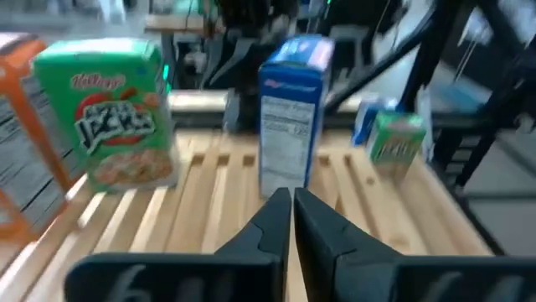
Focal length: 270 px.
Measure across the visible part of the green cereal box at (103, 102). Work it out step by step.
Actual size ≈ 12.5 cm
Edges: (95, 40), (115, 189)
Size in the image = sqrt((115 - 95)^2 + (189 - 40)^2) = 150 px
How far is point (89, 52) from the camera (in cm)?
17.9
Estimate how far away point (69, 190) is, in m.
0.24
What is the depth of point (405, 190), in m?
0.49
